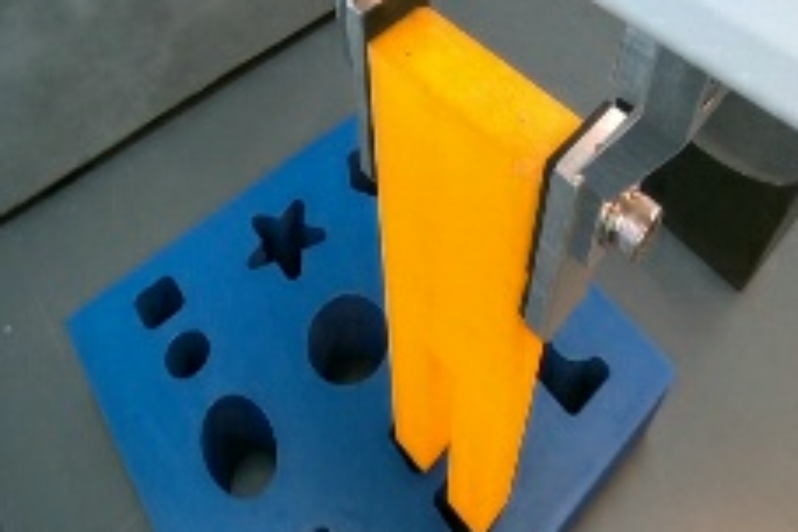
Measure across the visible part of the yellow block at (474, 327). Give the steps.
Real size ≈ 14.6 cm
Opposite edges: (474, 43), (474, 530)
Apparent size = 530 - 43 = 487 px
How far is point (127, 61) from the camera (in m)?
0.41
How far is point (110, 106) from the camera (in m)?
0.41
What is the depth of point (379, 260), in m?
0.31
